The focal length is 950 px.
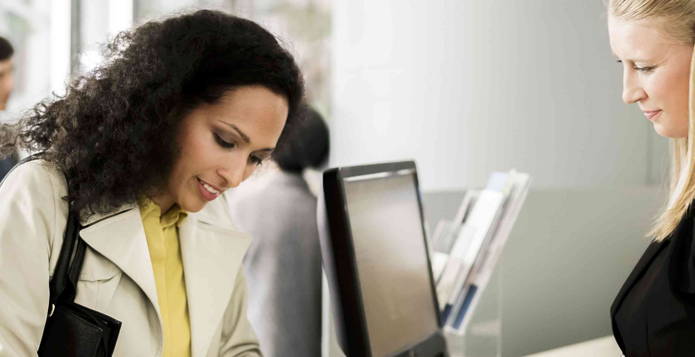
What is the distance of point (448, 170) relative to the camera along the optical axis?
3.03m

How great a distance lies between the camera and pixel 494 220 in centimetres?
225

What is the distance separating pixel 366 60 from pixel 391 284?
56.6 inches

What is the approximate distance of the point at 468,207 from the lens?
2442 millimetres

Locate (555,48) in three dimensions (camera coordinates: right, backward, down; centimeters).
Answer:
(63, -294, -40)

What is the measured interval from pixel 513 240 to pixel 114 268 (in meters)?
1.65

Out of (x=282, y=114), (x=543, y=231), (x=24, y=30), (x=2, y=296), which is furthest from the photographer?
(x=24, y=30)

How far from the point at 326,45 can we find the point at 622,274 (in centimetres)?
258

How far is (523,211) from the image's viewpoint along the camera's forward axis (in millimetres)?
2858

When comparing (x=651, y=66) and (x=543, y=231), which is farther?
(x=543, y=231)

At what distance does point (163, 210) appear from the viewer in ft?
5.41

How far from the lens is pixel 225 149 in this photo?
1.57 m

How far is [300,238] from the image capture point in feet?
10.0

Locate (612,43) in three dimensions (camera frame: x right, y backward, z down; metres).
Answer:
(0.38, -1.41, -0.20)

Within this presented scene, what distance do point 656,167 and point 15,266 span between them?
2212 millimetres

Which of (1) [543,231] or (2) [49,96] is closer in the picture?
(2) [49,96]

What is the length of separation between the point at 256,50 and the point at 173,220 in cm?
33

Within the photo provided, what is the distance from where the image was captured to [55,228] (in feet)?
4.61

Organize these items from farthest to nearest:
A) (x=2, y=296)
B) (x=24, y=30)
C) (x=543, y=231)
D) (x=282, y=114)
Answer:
(x=24, y=30), (x=543, y=231), (x=282, y=114), (x=2, y=296)

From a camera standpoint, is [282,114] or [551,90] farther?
[551,90]

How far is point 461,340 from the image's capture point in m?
2.60

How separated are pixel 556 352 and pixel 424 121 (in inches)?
33.8

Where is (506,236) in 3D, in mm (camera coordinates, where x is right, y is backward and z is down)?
(386, -2321, 142)
